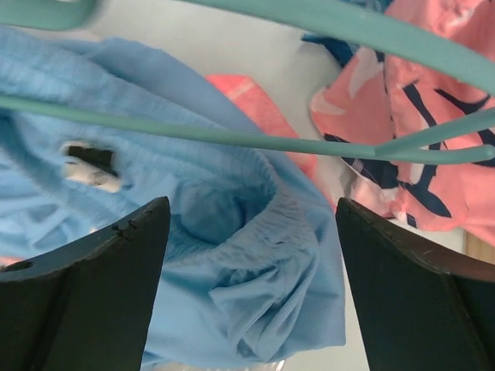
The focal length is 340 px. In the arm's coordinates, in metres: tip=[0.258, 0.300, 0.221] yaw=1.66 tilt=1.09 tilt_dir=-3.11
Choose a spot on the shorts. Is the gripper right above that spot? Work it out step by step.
Shorts: at (235, 259)
Spot straight below the gripper: (241, 215)
Gap right in the picture ≈ -0.005 m
Gap up in the picture ≈ -0.026 m
Picture right, in the arm's axes = (cos(yaw), sin(yaw)) = (cos(1.66), sin(1.66)) = (-0.089, 0.996)
Picture up, in the arm's axes = (-sin(yaw), cos(yaw)) = (-0.996, -0.089)
Move = gap right * picture right + gap up * picture up = -0.005 * (-0.089, 0.996) + (-0.026) * (-0.996, -0.089) = (0.026, -0.003) m
Goal = tip + move = (0.258, 0.300) + (0.026, -0.003) = (0.284, 0.297) m
Length of the move = sqrt(0.026^2 + (-0.003)^2) = 0.026 m
Lined up (within 0.02 m)? 0.026 >= 0.02, so no
